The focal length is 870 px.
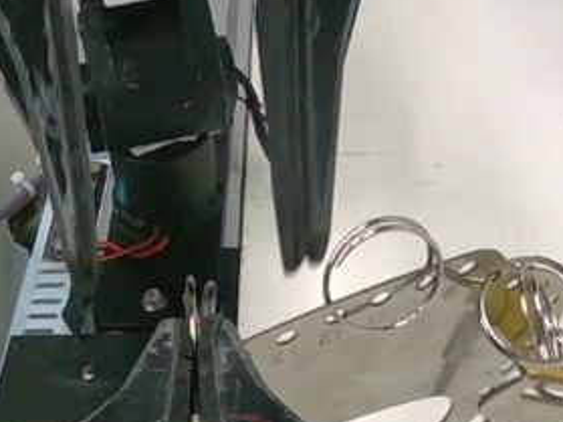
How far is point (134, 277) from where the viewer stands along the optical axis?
1.625 feet

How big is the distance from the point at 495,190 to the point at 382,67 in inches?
5.73

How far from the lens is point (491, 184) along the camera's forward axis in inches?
21.90

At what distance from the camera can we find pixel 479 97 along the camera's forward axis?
622mm

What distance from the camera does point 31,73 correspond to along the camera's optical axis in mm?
150

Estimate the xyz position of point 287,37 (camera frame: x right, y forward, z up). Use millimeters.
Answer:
(1, 158, 31)

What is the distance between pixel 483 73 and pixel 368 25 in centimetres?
10.3

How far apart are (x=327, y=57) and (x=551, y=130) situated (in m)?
0.469

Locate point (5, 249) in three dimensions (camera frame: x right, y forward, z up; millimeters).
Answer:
(-170, 522, -24)

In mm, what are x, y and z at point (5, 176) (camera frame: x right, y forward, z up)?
(-186, 571, 23)

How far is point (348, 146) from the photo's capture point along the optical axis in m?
0.586

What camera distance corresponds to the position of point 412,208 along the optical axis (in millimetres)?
541

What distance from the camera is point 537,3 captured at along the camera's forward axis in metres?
0.710

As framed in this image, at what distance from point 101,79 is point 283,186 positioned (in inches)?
11.72

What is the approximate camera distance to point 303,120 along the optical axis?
0.528 ft

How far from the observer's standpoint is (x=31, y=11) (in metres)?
0.148

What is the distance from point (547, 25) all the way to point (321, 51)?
0.573 metres
